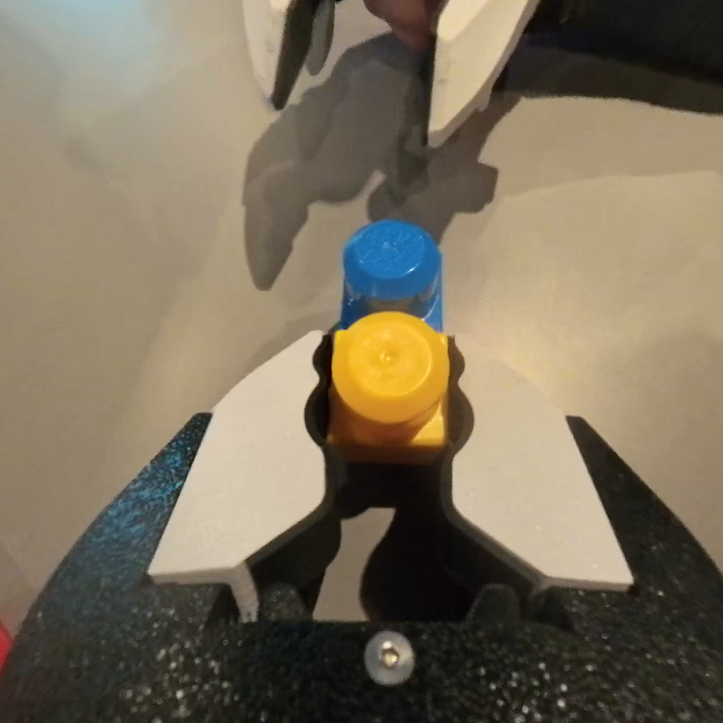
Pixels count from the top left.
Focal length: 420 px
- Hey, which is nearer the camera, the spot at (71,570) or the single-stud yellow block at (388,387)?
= spot at (71,570)
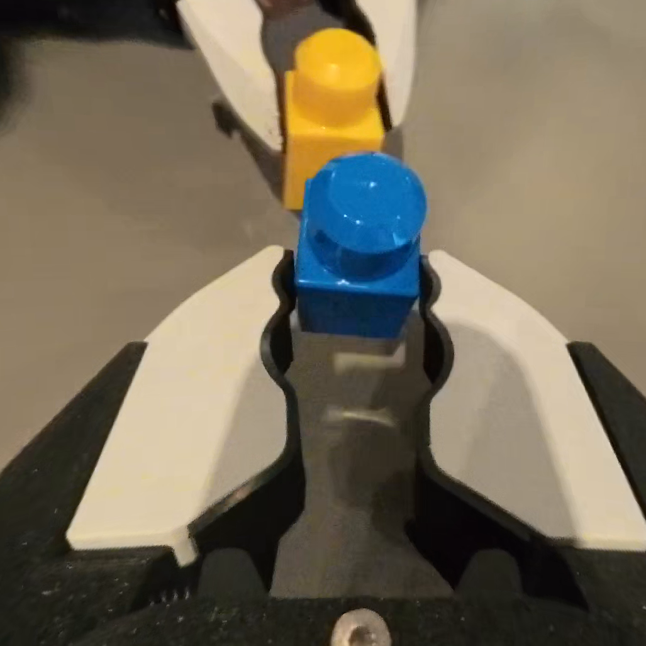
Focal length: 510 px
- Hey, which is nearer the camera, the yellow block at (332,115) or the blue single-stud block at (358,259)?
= blue single-stud block
